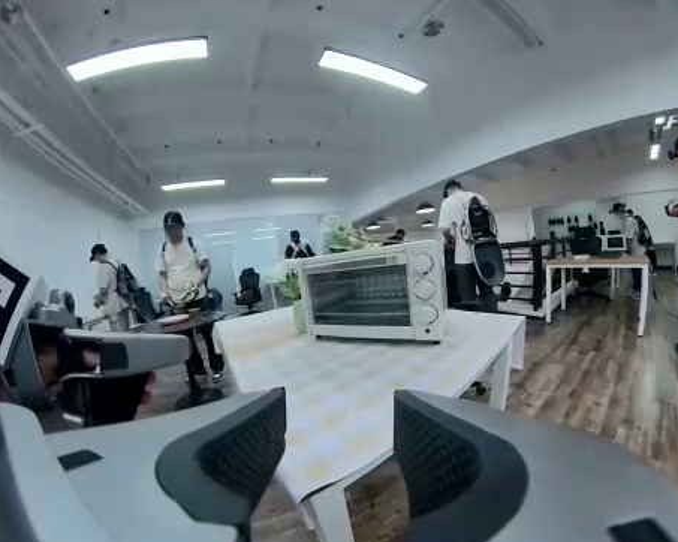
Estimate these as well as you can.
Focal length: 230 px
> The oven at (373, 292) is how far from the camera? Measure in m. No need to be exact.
0.7 meters
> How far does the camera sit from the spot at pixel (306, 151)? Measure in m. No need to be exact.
5.3 meters
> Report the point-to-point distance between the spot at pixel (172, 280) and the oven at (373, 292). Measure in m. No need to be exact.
2.3 meters
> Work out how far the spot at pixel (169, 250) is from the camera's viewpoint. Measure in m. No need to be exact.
2.0 meters
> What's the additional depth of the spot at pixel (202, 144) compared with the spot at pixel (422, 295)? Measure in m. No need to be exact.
3.5 meters
